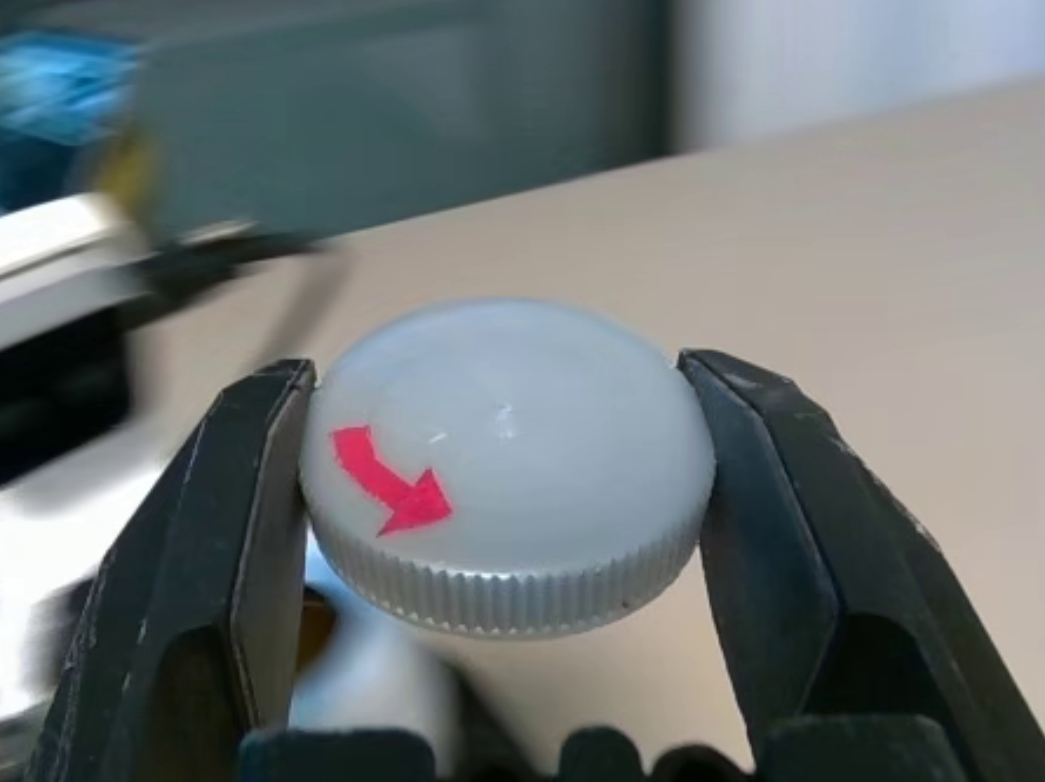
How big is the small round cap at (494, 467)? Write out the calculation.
True size: about 5.0 cm
Endpoints: (301, 467), (712, 467)
Size in the image = 712 - 301 = 411 px
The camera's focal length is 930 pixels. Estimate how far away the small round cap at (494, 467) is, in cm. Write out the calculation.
Depth = focal length * true size / size in the image = 930 * 5.0 / 411 = 11.3 cm
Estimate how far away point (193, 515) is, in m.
0.093
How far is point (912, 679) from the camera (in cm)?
7.7
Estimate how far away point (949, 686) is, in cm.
7.4
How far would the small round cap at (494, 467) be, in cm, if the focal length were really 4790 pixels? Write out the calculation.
Depth = focal length * true size / size in the image = 4790 * 5.0 / 411 = 58.3 cm
